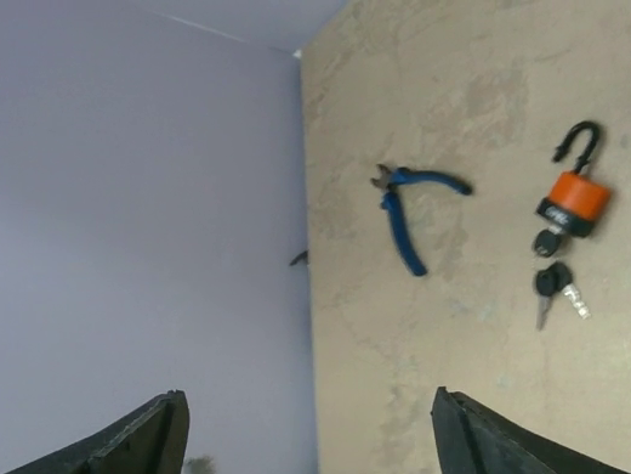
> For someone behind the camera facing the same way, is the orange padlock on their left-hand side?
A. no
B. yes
A
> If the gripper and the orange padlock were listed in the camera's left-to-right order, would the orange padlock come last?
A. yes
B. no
A
